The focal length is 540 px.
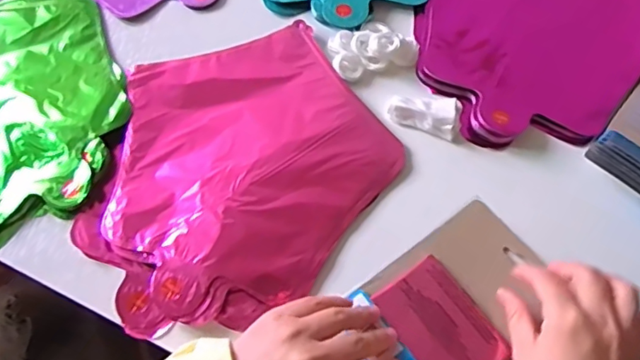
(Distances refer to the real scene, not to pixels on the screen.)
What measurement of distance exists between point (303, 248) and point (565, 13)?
1.094 feet

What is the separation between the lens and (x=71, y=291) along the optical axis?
0.434 metres

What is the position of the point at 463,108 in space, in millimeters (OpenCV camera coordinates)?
(129, -65, 479)

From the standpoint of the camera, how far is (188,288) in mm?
415

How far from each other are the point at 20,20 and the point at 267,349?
41.1cm

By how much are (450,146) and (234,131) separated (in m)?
0.189

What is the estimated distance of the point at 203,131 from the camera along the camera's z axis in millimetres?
472

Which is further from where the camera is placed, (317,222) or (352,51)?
(352,51)

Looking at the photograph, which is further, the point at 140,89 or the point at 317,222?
the point at 140,89

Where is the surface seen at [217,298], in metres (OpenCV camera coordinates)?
(-0.078, 0.088, 0.416)

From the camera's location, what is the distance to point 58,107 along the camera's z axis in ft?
1.560

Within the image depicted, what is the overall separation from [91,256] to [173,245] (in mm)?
70

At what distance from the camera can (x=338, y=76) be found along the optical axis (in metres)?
0.488

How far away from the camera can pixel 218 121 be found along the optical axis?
0.475 meters

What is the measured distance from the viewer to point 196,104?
48.3 cm

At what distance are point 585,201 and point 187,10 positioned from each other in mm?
408

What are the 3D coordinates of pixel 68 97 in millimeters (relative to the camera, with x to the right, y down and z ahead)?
(-228, -76, 484)

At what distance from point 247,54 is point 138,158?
0.453 feet

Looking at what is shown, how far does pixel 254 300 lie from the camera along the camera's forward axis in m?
0.422

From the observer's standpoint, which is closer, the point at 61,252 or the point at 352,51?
the point at 61,252

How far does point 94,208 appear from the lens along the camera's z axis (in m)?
0.450
